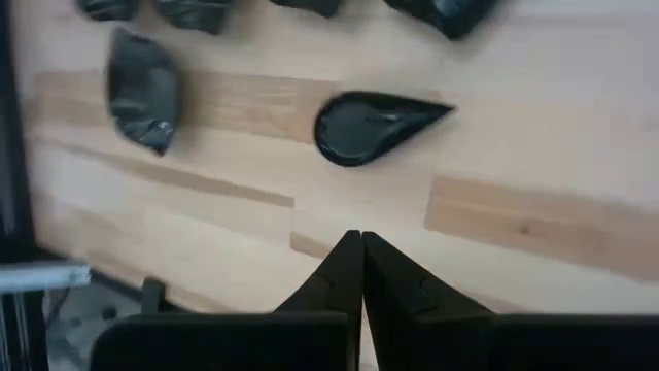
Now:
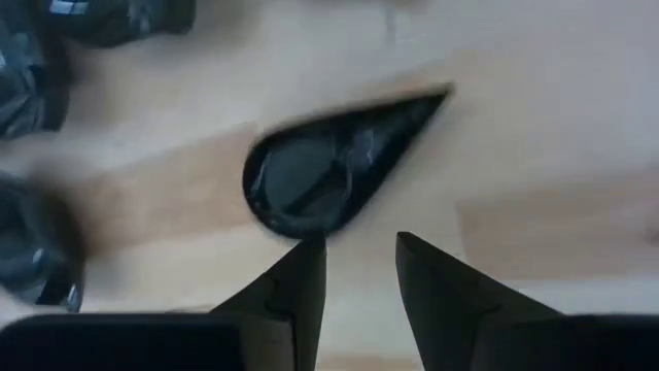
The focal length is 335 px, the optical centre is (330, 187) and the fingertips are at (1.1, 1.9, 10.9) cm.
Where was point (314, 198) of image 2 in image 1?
[353, 143]
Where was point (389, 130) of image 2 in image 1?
[414, 117]
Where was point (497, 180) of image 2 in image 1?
[461, 170]
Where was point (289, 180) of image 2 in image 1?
[345, 126]
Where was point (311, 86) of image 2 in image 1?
[380, 75]
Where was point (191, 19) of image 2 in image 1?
[337, 12]
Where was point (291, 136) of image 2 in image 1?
[358, 99]
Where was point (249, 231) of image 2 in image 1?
[305, 148]
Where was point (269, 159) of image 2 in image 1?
[340, 107]
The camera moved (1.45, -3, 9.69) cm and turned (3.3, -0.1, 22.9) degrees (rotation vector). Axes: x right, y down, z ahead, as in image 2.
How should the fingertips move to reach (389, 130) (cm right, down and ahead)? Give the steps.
In image 1: (414, 117)
Lens distortion: small
Without the rotation = (414, 117) rotated by (-3.3, 0.1, -22.9) degrees = (384, 110)
Shift in y = 110 − 130 = -20 px
Pixels from centre = 110 − 187 = -77 px
Depth = (focal length × move down − pixels from centre × move ahead) ÷ shift = (335 × (-3) − (-77) × 9.69) ÷ (-20) = (-1005 − (-746.13)) ÷ (-20) = -258.87 ÷ (-20) = 12.9 cm
Right of the camera = (x − centre x) × depth ÷ focal length = (389 − 330) × 12.9 ÷ 335 = 2.3 cm
Down from the camera = (y − centre y) × depth ÷ focal length = (130 − 187) × 12.9 ÷ 335 = -2.2 cm
From the fingertips = (right, down, depth) − fingertips = (2.3, -2.2, 12.9) − (1.1, 1.9, 10.9) = (1.2, -4.1, 2.0) cm
Is that point where the fingertips would close? no
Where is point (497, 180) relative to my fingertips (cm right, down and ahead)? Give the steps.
In image 1: (461, 170)
Lens distortion: small
Without the rotation = (461, 170) rotated by (-3.3, 0.1, -22.9) degrees = (448, 139)
Shift in x = 448 − 497 = -49 px
Pixels from centre = 448 − 330 = 118 px
Depth = (focal length × move right − pixels from centre × move ahead) ÷ shift = (335 × 1.45 − 118 × 9.69) ÷ (-49) = (485.75 − 1143.42) ÷ (-49) = -657.67 ÷ (-49) = 13.4 cm
Right of the camera = (x − centre x) × depth ÷ focal length = (497 − 330) × 13.4 ÷ 335 = 6.7 cm
Down from the camera = (y − centre y) × depth ÷ focal length = (180 − 187) × 13.4 ÷ 335 = -0.3 cm
From the fingertips = (right, down, depth) − fingertips = (6.7, -0.3, 13.4) − (1.1, 1.9, 10.9) = (5.6, -2.2, 2.5) cm
Is that point where the fingertips would close? no
